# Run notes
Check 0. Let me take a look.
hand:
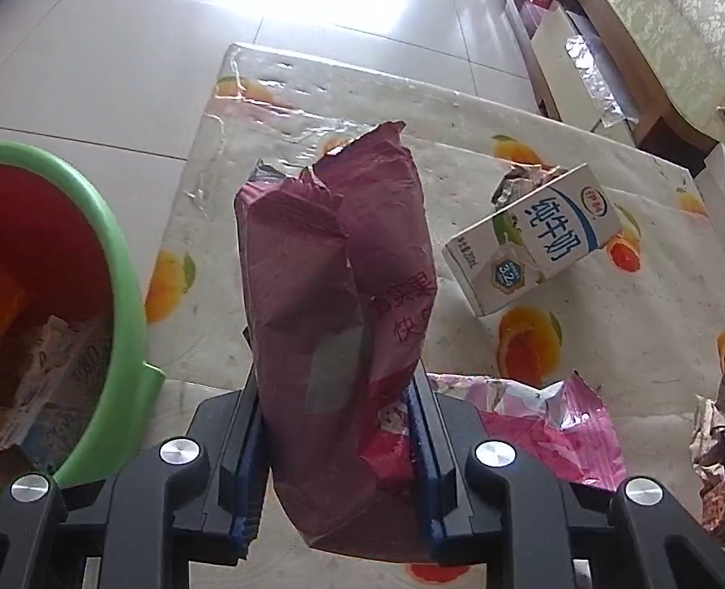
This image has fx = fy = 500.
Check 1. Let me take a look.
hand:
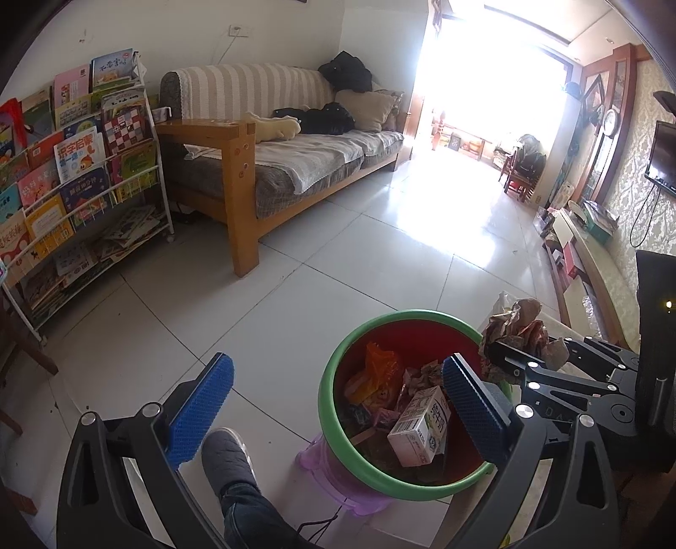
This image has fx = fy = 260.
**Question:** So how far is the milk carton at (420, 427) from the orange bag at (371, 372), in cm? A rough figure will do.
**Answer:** Just about 12 centimetres.

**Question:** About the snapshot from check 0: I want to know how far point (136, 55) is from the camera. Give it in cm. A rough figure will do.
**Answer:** 97 centimetres from the camera.

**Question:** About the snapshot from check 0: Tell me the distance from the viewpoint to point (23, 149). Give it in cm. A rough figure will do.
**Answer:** It's 24 centimetres away.

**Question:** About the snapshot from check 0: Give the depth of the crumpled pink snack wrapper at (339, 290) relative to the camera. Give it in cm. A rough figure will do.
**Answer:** I'd say 9 centimetres.

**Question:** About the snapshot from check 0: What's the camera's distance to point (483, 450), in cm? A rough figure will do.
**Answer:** About 8 centimetres.

